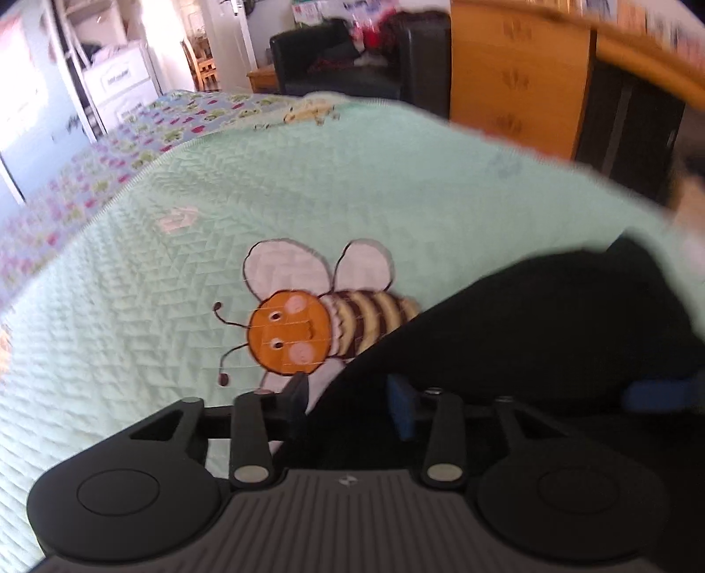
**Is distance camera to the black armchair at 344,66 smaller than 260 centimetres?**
Yes.

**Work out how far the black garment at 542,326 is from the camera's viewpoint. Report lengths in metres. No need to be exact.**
About 0.14 metres.

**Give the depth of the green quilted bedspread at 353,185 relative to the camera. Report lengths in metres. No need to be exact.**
About 0.29 metres.

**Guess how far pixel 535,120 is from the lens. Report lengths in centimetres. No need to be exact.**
About 72 centimetres.

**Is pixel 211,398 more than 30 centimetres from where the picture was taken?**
No.

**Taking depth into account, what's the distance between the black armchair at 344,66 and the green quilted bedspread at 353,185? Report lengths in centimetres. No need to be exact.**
About 113 centimetres.

